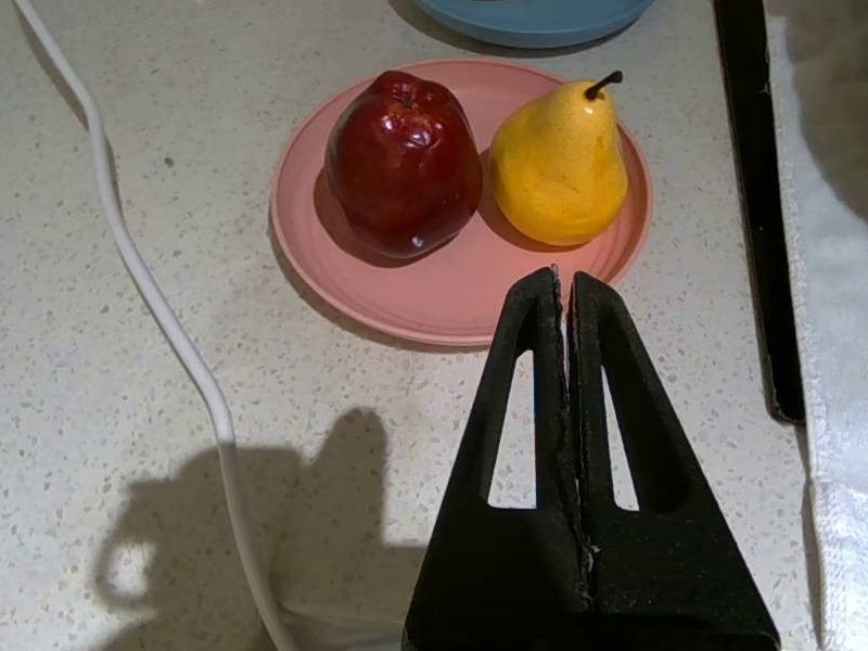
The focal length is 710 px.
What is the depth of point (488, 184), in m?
0.38
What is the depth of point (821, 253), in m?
0.36
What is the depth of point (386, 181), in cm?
30.9
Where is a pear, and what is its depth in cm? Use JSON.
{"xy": [559, 179], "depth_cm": 32.6}
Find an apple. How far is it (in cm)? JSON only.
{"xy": [405, 179], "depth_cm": 31.0}
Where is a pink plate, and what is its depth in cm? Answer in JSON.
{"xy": [429, 298], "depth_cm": 34.0}
